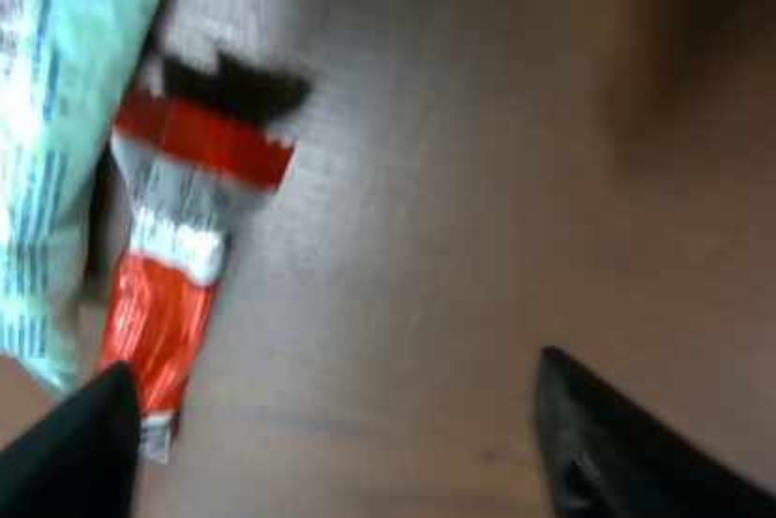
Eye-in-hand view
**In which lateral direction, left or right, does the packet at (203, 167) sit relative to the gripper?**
left

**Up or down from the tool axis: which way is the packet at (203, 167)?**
Up.

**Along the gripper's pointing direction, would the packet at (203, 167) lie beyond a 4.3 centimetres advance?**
No.

